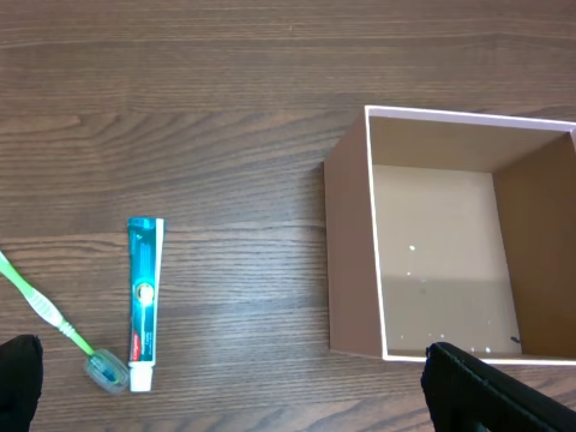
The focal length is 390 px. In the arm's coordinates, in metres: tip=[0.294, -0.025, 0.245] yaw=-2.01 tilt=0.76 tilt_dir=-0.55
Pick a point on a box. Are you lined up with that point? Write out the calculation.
Box: pixel (472, 264)
Where the gripper would land, going straight down: (203, 343)
Gap right in the picture ~ 0.260 m
Gap up in the picture ~ 0.075 m
Picture right, in the arm's axes = (cos(yaw), sin(yaw)) = (cos(-2.01), sin(-2.01)) = (-0.425, -0.905)
Picture up, in the arm's axes = (-sin(yaw), cos(yaw)) = (0.905, -0.425)
Move = gap right * picture right + gap up * picture up = 0.260 * (-0.425, -0.905) + 0.075 * (0.905, -0.425) = (-0.043, -0.267) m
Goal = tip + move = (0.294, -0.025) + (-0.043, -0.267) = (0.251, -0.292) m
Length of the move = sqrt((-0.043)**2 + (-0.267)**2) = 0.270 m
Lined up (within 0.02 m)? 0.270 >= 0.02, so no
